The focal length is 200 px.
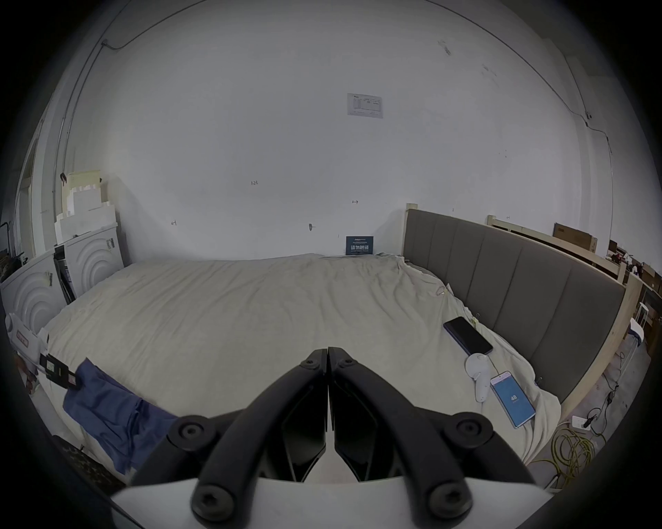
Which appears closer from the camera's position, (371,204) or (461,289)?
(461,289)

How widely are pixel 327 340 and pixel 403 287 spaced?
41.4 centimetres

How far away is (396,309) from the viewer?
0.617 m

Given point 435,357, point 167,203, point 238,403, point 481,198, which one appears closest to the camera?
point 238,403

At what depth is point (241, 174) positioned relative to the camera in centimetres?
103.2

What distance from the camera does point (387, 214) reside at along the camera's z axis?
1.198 m

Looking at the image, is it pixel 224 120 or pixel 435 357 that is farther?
pixel 224 120

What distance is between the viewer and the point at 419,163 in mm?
1092

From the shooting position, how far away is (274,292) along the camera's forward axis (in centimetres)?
74.2

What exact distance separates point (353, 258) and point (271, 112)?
1044 millimetres

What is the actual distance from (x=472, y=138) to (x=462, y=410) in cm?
168.7

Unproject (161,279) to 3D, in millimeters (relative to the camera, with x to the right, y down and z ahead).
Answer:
(-922, 76, 798)

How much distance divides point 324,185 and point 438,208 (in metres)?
0.800

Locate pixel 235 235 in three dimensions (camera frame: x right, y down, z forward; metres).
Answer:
(-0.616, -0.191, 1.154)

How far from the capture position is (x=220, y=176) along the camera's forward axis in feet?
3.340

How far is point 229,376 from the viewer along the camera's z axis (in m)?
0.364

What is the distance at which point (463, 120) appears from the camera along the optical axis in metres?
0.976

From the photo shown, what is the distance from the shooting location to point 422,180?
3.719ft

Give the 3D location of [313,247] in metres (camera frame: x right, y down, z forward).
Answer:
(-0.110, -0.110, 1.232)

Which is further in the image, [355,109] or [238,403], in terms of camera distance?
[355,109]

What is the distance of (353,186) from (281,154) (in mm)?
480

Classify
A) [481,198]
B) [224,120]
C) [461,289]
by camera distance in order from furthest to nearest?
[481,198], [224,120], [461,289]

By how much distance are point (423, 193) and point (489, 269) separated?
854mm
